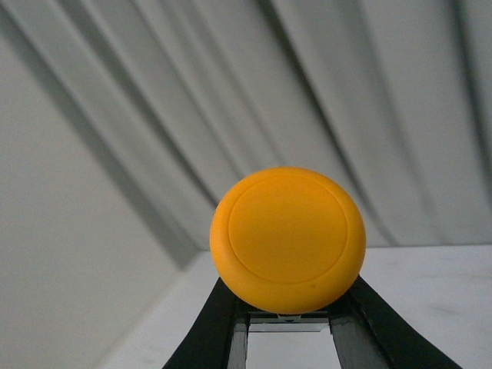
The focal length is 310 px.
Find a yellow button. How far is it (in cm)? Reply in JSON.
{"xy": [287, 236], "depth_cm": 6.9}
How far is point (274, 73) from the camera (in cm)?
41.0
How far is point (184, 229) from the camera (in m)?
0.838
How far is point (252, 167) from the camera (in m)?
0.545
